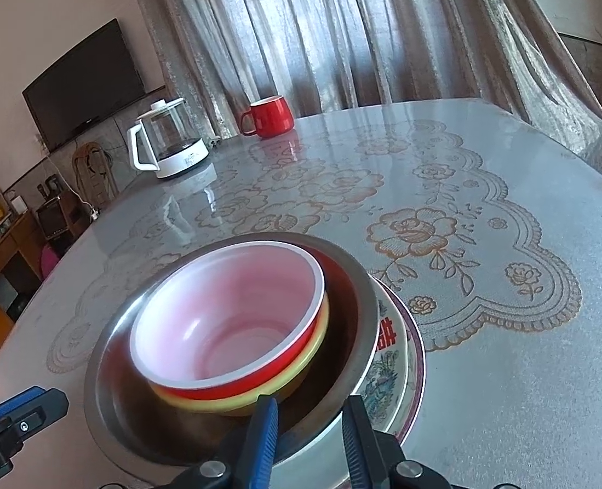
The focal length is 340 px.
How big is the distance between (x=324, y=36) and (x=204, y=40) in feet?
2.156

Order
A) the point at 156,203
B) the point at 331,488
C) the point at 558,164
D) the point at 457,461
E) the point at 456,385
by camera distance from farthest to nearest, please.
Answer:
the point at 156,203 > the point at 558,164 > the point at 456,385 > the point at 457,461 > the point at 331,488

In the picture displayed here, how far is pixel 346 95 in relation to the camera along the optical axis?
176.4 centimetres

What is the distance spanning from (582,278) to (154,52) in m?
2.224

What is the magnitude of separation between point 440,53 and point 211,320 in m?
1.785

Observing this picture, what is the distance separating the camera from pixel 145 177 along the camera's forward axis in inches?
33.49

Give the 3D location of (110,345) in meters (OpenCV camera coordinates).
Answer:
(-0.125, 0.059, 0.187)

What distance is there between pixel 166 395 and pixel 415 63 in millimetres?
1884

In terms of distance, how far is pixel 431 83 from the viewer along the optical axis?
1549mm

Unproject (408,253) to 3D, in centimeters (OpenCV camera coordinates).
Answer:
(9.6, 0.6, 29.5)

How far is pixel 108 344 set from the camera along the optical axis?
0.186 m

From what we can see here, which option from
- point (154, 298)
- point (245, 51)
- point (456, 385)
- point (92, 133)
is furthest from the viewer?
point (92, 133)

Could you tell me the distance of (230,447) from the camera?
81mm

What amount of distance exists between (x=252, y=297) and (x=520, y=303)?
199 mm

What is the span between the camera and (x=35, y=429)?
0.127 meters

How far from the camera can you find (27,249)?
2.203 metres

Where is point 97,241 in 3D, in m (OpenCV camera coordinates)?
(-0.395, -0.024, 0.574)

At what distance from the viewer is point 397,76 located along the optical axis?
1.641 m

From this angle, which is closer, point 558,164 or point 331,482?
point 331,482

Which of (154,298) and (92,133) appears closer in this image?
(154,298)

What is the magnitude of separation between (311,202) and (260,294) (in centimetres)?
22.7

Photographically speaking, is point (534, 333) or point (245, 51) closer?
point (534, 333)

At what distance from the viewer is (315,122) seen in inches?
30.28
